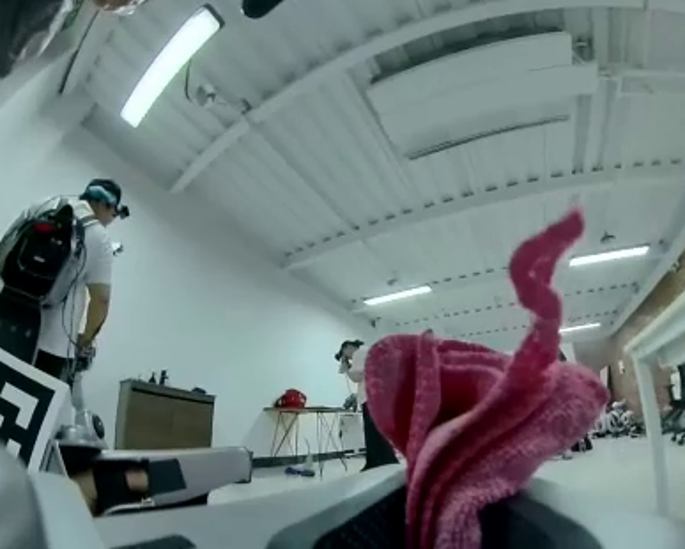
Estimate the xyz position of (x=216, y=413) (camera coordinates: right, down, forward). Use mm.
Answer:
(-1482, 1434, 2793)

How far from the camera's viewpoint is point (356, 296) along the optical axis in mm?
4985

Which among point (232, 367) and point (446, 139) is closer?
point (446, 139)

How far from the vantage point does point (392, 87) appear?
5.761ft

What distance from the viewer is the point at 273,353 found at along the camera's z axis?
363.5 cm

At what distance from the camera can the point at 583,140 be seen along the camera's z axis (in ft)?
5.877

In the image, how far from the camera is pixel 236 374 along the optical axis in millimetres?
3140

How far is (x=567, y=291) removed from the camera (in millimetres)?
3774

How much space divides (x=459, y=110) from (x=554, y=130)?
102.0 cm

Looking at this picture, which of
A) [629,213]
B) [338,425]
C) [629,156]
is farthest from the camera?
[338,425]

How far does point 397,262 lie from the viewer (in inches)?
156.71

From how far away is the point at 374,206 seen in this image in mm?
3169

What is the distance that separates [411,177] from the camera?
273.8 cm

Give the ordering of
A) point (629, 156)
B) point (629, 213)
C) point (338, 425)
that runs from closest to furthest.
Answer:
point (629, 156) → point (629, 213) → point (338, 425)

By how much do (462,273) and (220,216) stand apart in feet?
11.560

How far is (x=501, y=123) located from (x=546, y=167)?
0.894m

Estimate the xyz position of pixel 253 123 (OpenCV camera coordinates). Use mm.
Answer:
(-782, -1251, 2266)

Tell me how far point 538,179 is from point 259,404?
4.151 meters

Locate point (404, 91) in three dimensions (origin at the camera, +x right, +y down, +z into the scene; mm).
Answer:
(339, -1295, 1747)

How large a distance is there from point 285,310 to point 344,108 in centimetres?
272.5

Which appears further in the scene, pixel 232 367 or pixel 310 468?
pixel 232 367

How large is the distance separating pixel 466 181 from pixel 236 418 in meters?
3.657
